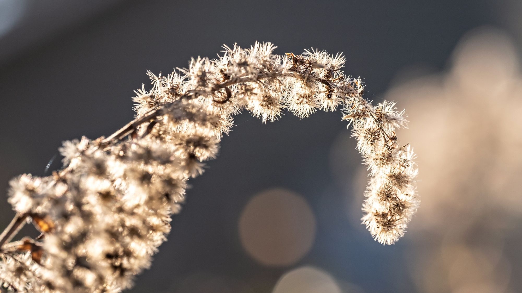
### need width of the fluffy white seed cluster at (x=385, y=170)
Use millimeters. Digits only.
10

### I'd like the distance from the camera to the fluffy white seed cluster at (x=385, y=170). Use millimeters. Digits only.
97

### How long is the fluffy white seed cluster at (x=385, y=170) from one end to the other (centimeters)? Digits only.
3.0

